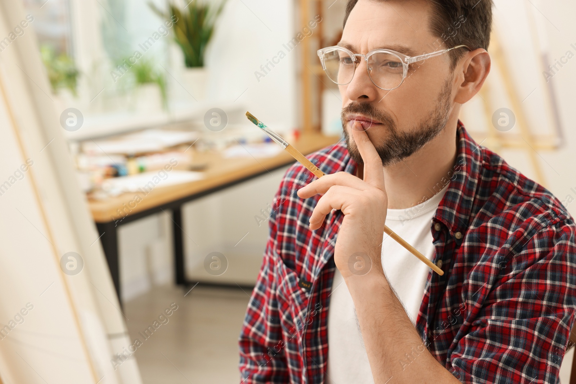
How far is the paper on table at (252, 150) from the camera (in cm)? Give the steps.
Edges: (222, 152), (282, 149)
Physical span ≈ 33.4 cm
Span in pixels = √((282 − 222)² + (152 − 149)²) = 60 px
Focal length ≈ 540 px
Distance = focal length × physical span / span in pixels = 540 × 33.4 / 60 = 300.6 cm
